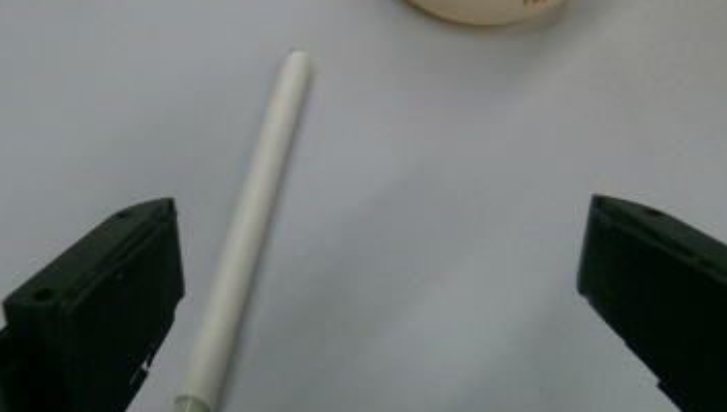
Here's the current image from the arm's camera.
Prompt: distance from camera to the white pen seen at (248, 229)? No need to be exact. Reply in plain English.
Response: From where the picture was taken, the white pen seen at (248, 229) is about 17 cm away.

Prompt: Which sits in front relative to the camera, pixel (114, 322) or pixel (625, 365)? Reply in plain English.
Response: Of pixel (114, 322) and pixel (625, 365), the camera is closer to pixel (114, 322).

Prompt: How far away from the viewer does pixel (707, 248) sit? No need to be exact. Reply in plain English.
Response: The z-distance from the camera to pixel (707, 248) is 7 cm.

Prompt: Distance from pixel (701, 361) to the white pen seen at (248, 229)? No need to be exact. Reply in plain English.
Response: The direct distance between the white pen seen at (248, 229) and pixel (701, 361) works out to 13 cm.

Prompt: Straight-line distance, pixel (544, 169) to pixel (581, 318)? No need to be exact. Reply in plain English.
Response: The straight-line distance between pixel (544, 169) and pixel (581, 318) is 6 cm.

